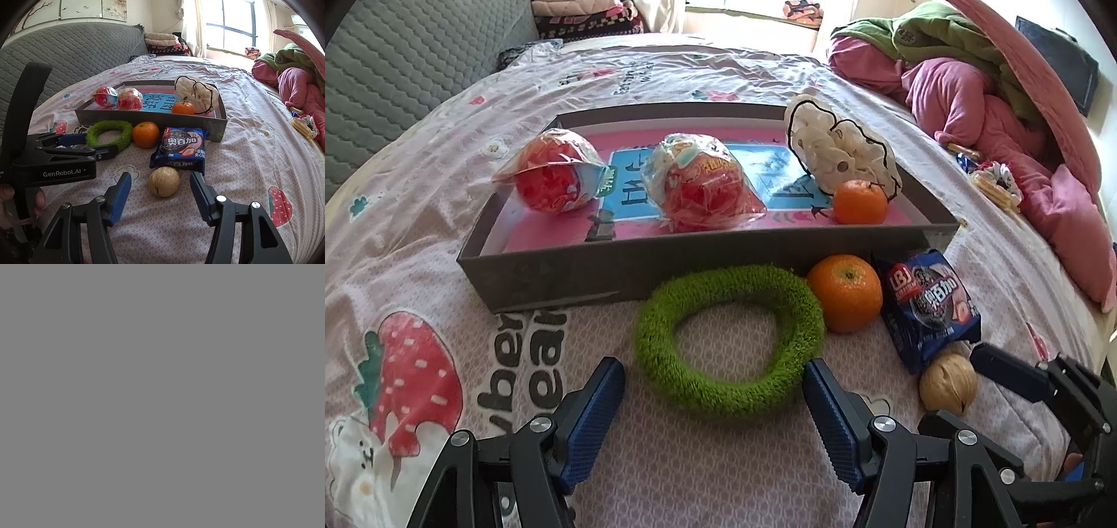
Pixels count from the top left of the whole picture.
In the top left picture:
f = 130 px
Q: Judging from the image, how far is the walnut located at [163, 181] from the grey tray located at [150, 117]?
A. 0.183m
B. 0.102m
A: B.
Q: How broad is the walnut located at [163, 181]?
A. 0.010m
B. 0.018m
C. 0.033m
A: C.
Q: Who's closer to the camera, the walnut located at [163, 181] or the cookie packet located at [180, 150]?
A. the cookie packet
B. the walnut
A: B.
Q: how far away is the grey tray located at [150, 117] from the camera in this shot
A. 0.335m
B. 0.053m
C. 0.182m
D. 0.098m
A: C.
